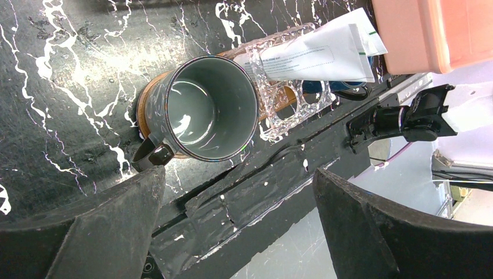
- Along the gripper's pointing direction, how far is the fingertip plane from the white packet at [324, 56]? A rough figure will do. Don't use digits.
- Ten centimetres
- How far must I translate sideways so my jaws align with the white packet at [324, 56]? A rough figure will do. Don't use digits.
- Right seven centimetres
